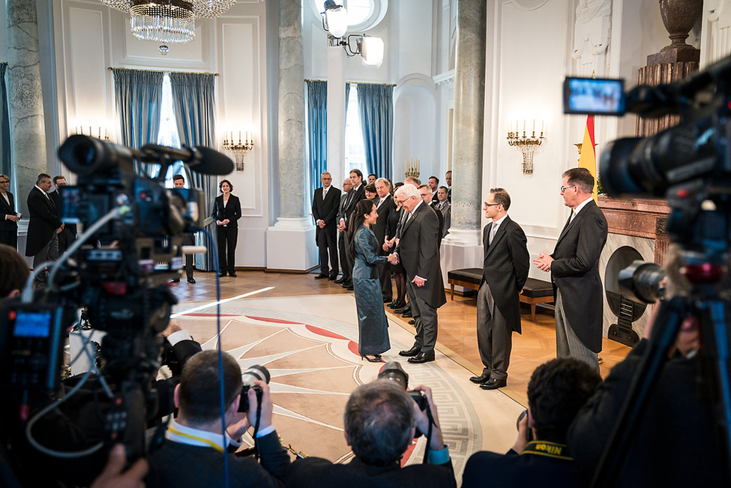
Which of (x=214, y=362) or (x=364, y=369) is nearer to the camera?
(x=214, y=362)

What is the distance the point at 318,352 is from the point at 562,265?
7.15 ft

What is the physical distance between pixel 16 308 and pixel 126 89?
27.7 feet

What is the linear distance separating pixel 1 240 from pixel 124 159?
7.28 metres

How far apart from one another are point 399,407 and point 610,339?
4071mm

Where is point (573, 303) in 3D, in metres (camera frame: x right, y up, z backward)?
(1.26, -0.37, -3.34)

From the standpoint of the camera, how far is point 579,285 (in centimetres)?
333

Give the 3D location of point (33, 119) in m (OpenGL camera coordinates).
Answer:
(-4.63, 1.73, -7.64)

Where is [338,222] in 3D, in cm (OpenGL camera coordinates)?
(-38, 31, -774)

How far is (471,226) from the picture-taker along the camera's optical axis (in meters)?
6.95

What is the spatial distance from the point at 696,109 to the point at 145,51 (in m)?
9.13

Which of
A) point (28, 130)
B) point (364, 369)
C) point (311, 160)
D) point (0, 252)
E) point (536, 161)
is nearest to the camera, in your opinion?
point (0, 252)

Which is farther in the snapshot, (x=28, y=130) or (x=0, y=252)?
(x=28, y=130)

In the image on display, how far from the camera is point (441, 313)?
5984mm

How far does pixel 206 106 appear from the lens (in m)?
8.71

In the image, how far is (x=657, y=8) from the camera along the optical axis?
16.4ft

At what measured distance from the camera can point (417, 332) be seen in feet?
16.2

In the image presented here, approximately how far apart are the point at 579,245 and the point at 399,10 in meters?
7.74

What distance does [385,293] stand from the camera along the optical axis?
6.72 meters

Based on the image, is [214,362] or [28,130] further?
[28,130]

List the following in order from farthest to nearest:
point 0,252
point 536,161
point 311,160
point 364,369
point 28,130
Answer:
point 311,160 → point 28,130 → point 536,161 → point 364,369 → point 0,252

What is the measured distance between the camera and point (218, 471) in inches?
54.0

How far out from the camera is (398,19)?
980 cm
